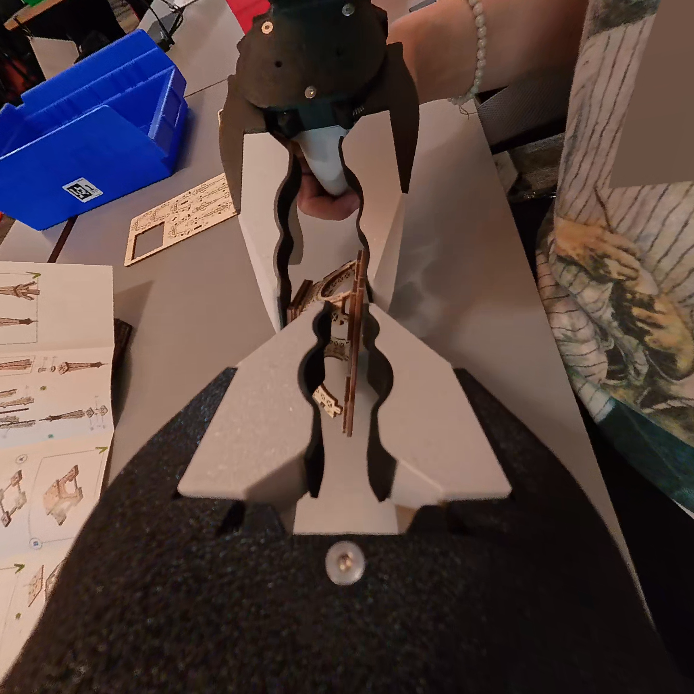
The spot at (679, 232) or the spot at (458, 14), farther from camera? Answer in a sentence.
Between the spot at (679, 232) and the spot at (458, 14), the greater distance from the camera belongs to the spot at (458, 14).
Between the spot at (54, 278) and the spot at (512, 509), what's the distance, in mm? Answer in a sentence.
The distance separating the spot at (54, 278) and the spot at (512, 509) is roughly 415mm.
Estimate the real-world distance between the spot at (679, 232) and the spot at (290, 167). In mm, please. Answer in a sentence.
The 3D distance between the spot at (679, 232) and the spot at (290, 167) comes to 168mm.
